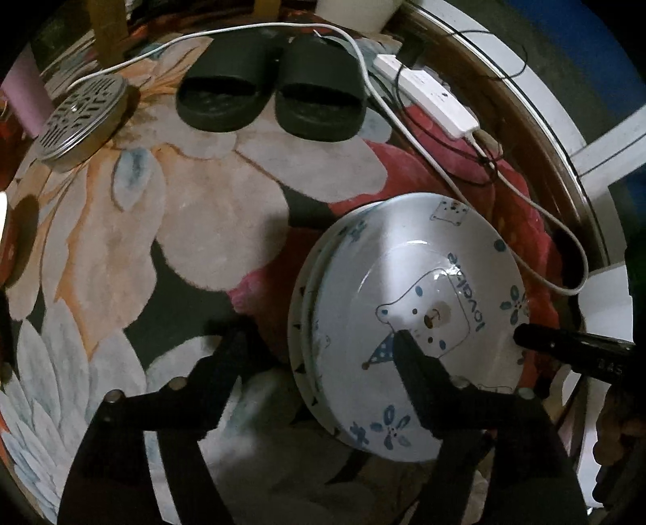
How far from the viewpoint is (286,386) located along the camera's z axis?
162 mm

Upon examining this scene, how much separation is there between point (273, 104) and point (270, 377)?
0.855 feet

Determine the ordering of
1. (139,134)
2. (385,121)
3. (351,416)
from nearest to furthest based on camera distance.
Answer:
(351,416), (139,134), (385,121)

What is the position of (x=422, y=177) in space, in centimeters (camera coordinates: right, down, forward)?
(11.1, -10.3, 24.7)

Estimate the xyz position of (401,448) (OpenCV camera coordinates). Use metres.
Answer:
(0.051, 0.115, 0.124)

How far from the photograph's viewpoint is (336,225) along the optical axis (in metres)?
0.161

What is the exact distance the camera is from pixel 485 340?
0.572ft

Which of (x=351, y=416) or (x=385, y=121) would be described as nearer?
(x=351, y=416)

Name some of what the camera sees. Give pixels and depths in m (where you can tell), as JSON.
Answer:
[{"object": "bear plate", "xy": [423, 322], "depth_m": 0.168}, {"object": "white cable", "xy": [578, 250]}, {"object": "floral rug", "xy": [194, 226], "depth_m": 0.172}]

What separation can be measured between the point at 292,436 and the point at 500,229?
33.9 cm

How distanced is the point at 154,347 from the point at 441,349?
21.3cm

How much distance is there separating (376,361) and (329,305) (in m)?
0.056

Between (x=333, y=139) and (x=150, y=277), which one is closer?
(x=150, y=277)

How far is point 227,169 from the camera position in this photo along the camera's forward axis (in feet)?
0.626

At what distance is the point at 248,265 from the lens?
177 millimetres

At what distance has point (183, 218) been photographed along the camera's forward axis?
0.561 ft

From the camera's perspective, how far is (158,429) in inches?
2.11

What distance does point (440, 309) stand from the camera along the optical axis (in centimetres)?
17.3
